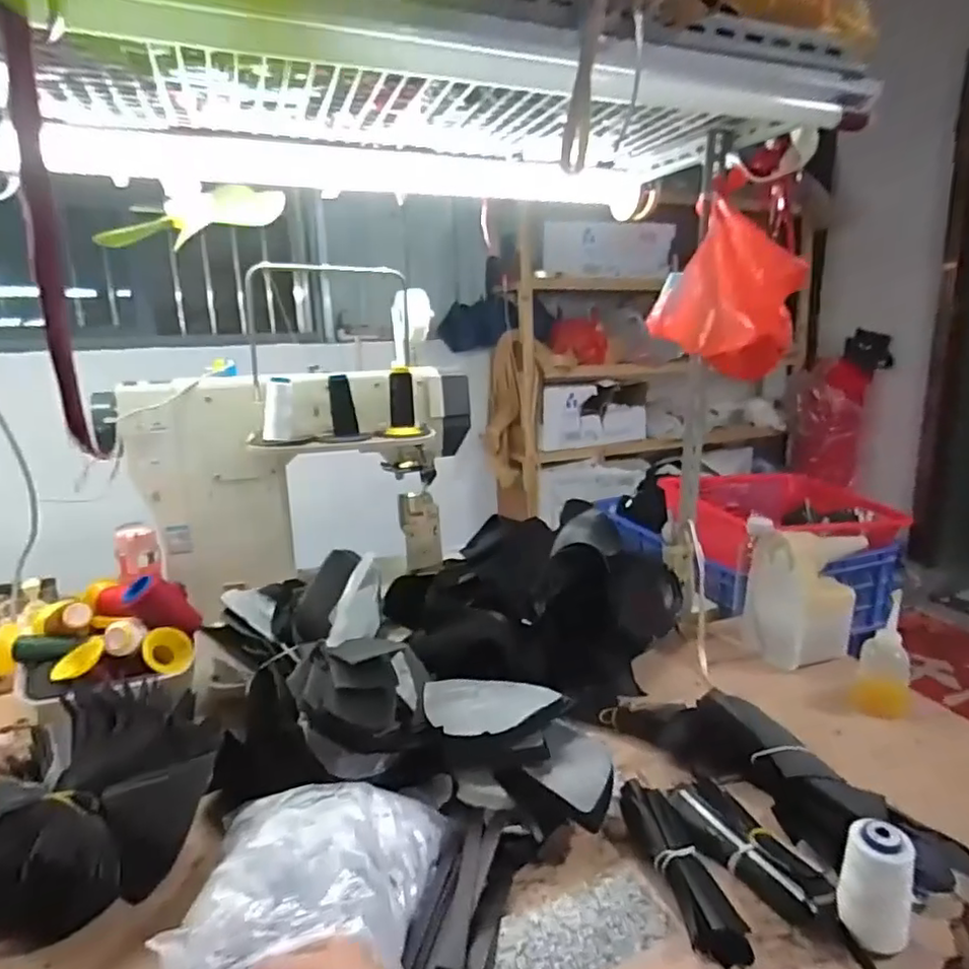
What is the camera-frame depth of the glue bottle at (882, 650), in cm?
86.4
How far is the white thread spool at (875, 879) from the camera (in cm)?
54.6
